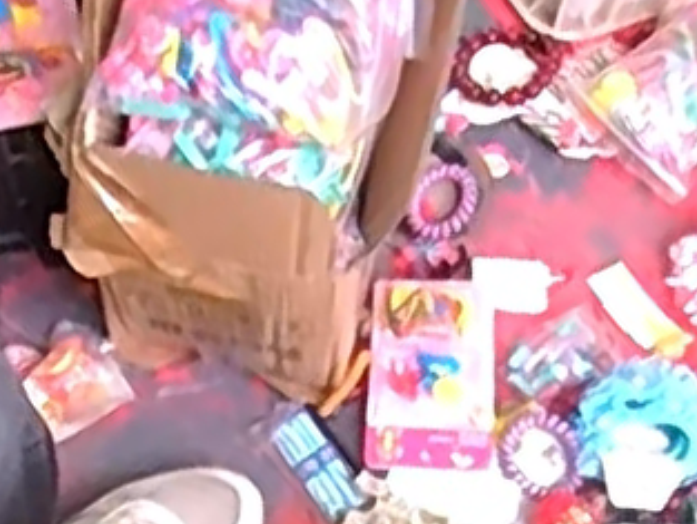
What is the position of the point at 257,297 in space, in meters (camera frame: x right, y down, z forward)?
(-0.051, 0.020, 0.746)

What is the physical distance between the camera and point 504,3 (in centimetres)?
108.2

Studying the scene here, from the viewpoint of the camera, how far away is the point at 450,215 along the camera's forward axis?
965 millimetres

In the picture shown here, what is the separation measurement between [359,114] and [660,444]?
0.32m

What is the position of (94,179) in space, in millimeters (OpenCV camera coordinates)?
(-131, -43, 691)

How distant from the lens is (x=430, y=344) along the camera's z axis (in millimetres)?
897

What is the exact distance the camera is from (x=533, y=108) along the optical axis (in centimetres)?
101.4

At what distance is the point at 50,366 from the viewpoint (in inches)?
34.08

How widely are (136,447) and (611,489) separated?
30.5cm

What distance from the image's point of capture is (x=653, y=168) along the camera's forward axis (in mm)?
1000

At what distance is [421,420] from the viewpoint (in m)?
0.87

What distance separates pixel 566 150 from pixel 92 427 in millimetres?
400

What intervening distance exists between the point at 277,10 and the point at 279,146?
0.228 feet

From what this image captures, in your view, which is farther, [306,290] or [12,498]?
[306,290]

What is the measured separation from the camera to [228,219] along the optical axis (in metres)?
0.70

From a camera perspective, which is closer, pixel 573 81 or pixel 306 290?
pixel 306 290

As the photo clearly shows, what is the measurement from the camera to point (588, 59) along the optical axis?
3.459ft

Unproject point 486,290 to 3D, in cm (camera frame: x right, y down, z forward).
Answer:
(9.4, 2.0, 93.5)

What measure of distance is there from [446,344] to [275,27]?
0.29 meters

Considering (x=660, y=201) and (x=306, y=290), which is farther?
(x=660, y=201)

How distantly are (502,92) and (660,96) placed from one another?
0.369ft

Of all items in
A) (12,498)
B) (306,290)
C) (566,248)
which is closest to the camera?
(12,498)

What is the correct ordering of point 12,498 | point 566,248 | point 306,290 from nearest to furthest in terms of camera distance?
point 12,498 < point 306,290 < point 566,248
